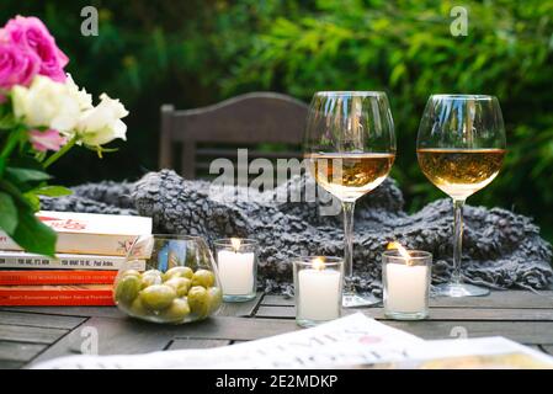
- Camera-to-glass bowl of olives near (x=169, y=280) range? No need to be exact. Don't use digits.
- one hundred fourteen centimetres
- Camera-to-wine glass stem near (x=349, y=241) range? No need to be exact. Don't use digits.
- one hundred twenty-two centimetres
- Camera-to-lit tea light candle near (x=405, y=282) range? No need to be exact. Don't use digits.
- one hundred sixteen centimetres
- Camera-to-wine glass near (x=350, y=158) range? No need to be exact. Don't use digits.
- one hundred twenty centimetres
